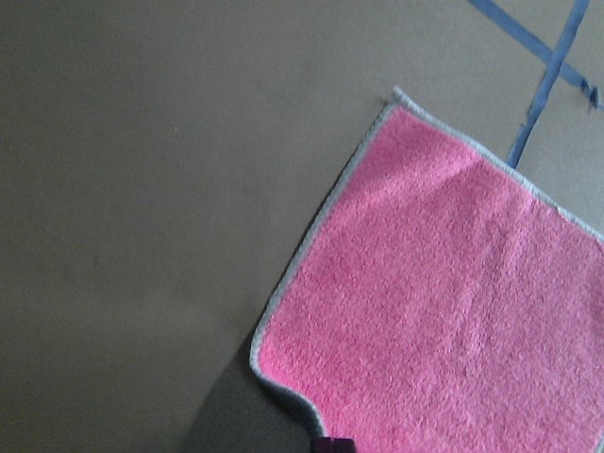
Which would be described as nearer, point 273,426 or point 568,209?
point 273,426

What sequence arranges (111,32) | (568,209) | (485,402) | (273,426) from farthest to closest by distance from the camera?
(568,209) → (485,402) → (273,426) → (111,32)

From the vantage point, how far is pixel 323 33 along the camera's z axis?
0.767 ft

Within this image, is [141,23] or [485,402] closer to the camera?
[141,23]

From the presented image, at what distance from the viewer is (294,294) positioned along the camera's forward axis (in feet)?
0.754

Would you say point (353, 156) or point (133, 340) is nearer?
point (133, 340)

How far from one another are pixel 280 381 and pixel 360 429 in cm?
5.4

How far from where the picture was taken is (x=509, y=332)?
0.872ft

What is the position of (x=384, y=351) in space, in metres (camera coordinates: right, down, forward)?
(0.045, 0.068, 0.243)

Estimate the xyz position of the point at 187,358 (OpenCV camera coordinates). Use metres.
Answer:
(-0.056, 0.063, 0.215)

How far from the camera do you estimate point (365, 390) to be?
24.0cm

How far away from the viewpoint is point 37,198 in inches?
7.71

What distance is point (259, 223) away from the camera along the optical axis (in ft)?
0.737

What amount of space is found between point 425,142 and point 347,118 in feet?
0.157

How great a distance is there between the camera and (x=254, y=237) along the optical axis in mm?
224

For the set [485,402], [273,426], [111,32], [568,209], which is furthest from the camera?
[568,209]

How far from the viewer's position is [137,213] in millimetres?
208

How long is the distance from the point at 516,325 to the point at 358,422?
0.114 metres

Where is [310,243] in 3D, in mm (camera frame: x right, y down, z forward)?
(5, 7, 232)

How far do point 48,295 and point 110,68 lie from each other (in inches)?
4.26

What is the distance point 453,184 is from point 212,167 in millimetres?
137

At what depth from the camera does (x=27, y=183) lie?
195 millimetres

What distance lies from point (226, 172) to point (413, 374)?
0.152 meters
